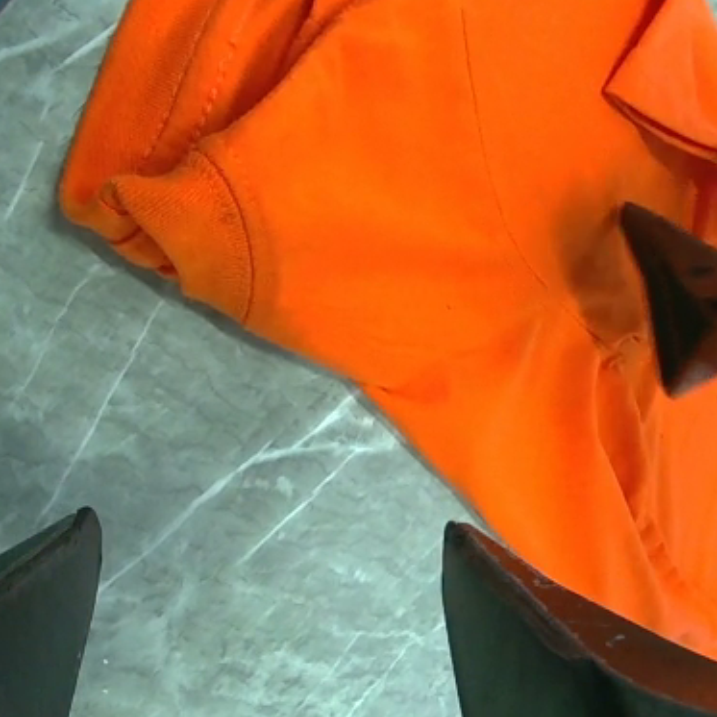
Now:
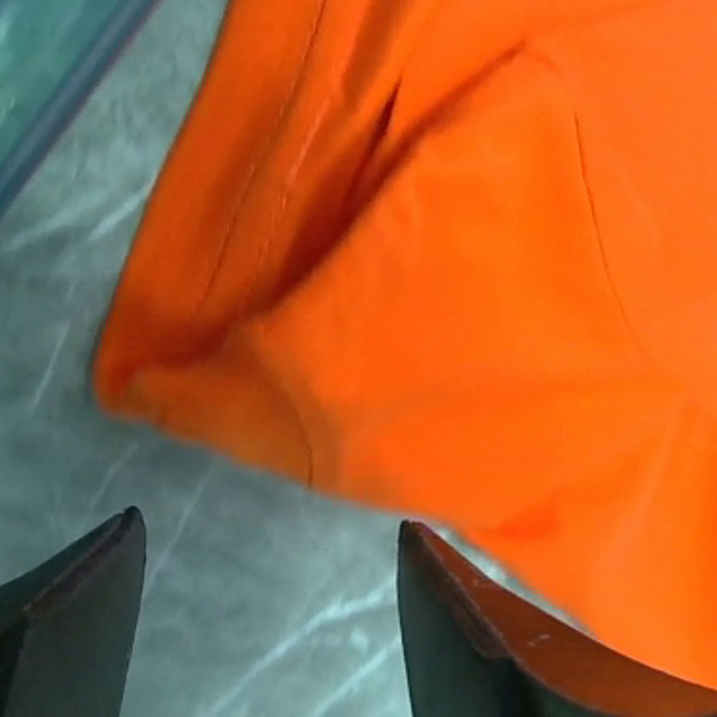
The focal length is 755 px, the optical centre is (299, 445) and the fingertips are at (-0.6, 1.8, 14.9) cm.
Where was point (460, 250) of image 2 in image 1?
[373, 115]
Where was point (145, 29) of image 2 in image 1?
out of view
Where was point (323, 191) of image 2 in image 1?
[261, 53]
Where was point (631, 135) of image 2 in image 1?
[502, 42]
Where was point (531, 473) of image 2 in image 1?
[426, 340]
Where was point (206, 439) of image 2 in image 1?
[159, 271]
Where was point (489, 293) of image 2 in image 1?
[395, 160]
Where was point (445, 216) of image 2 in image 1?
[362, 81]
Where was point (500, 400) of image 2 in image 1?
[403, 267]
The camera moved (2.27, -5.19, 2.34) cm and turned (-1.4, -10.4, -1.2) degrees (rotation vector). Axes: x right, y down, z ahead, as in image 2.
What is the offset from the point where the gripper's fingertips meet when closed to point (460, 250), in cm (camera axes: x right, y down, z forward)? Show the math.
Match in image 1: (373, 115)
Lens distortion: small
Corrected for the turn = (373, 115) rotated by (1.4, 10.4, 1.2) degrees = (525, 83)
Shift in y = 83 - 250 = -167 px
Pixels from centre = 83 - 445 = -362 px
Depth = (focal length * move down - pixels from centre * move ahead) / shift = (755 * (-5.19) - (-362) * 2.34) / (-167) = (-3918.45 - (-847.08)) / (-167) = -3071.37 / (-167) = 18.4 cm
Right of the camera = (x - centre x) * depth / focal length = (460 - 299) * 18.4 / 755 = 3.9 cm
Down from the camera = (y - centre y) * depth / focal length = (250 - 445) * 18.4 / 755 = -4.8 cm
Offset = (right, down, depth) - fingertips = (3.9, -4.8, 18.4) - (-0.6, 1.8, 14.9) = (4.5, -6.6, 3.5) cm
Between the fingers? no
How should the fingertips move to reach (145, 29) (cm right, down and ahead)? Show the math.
Match in image 1: out of view, so can't triangulate
Depth: about 15.1 cm
Right of the camera = (x - centre x) * depth / focal length = (145 - 299) * 15.1 / 755 = -3.1 cm
Down from the camera = (y - centre y) * depth / focal length = (29 - 445) * 15.1 / 755 = -8.3 cm
Offset = (right, down, depth) - fingertips = (-3.1, -8.3, 15.1) - (-0.6, 1.8, 14.9) = (-2.5, -10.1, 0.2) cm
Between the fingers? no
